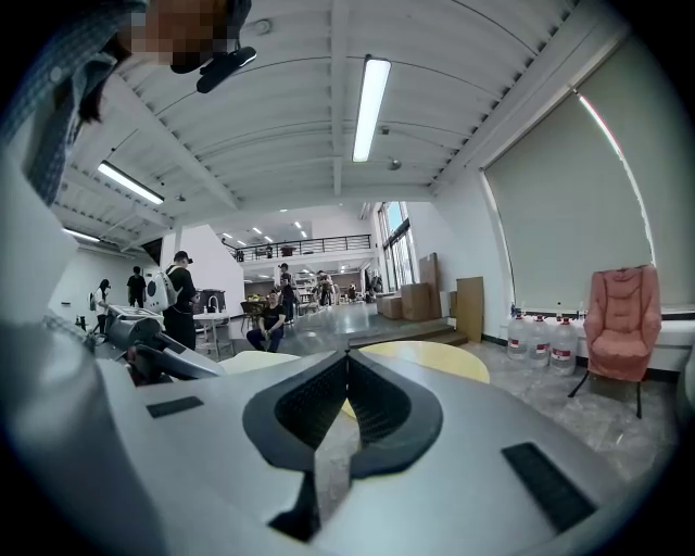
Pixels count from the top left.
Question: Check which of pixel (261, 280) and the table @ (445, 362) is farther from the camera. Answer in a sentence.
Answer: Between pixel (261, 280) and the table @ (445, 362), the greater distance from the camera belongs to pixel (261, 280).

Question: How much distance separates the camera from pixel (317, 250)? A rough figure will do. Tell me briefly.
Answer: The range from the camera to pixel (317, 250) is 5.2 m.

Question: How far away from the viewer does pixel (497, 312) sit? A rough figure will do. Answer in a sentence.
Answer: The estimated depth of pixel (497, 312) from the camera is 1.7 m.

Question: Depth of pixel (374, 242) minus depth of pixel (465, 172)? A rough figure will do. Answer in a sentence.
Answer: Pixel (374, 242) is more remote from the camera than pixel (465, 172) by 3.3 m.

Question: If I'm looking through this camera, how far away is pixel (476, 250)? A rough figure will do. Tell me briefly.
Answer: Looking through the camera, pixel (476, 250) is about 2.1 m away.

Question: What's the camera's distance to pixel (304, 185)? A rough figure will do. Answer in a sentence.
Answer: As far as I can tell, pixel (304, 185) is 2.6 m from the camera.

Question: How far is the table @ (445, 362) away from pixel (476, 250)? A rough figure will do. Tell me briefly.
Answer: The distance from the table @ (445, 362) to pixel (476, 250) is 2.3 m.

